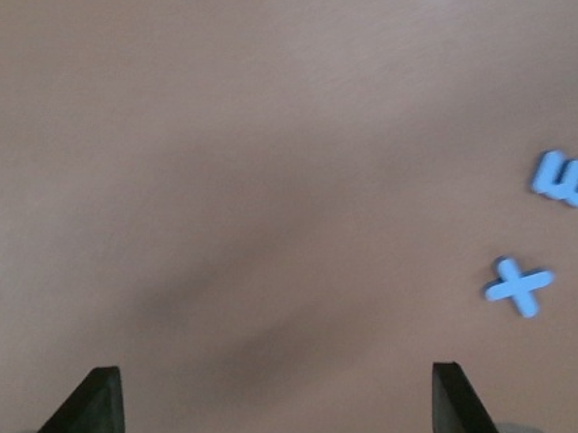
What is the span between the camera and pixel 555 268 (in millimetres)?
298

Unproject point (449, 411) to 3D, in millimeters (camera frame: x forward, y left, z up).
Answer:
(130, -39, -48)

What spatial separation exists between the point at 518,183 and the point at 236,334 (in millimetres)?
183

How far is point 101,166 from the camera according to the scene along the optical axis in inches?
11.70

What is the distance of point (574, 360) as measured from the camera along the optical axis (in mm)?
309

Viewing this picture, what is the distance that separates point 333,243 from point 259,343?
74 mm

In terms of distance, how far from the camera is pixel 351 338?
31.2 centimetres

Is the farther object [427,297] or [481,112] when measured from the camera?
[427,297]

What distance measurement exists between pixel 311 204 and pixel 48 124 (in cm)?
15.2

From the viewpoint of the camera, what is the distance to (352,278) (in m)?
0.305

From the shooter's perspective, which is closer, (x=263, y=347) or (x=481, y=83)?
(x=481, y=83)

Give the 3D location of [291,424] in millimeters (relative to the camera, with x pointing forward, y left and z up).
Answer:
(326, -2, -125)

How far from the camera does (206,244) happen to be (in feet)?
0.997

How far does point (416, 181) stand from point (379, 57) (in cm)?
7.1

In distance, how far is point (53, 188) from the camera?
30.1 centimetres

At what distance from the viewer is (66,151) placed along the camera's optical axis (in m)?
0.296

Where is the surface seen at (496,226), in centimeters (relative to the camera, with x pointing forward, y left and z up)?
(29.4, -11.8, -0.6)

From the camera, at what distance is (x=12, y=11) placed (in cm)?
28.1

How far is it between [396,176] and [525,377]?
0.477 feet

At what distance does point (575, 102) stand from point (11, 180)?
317 mm
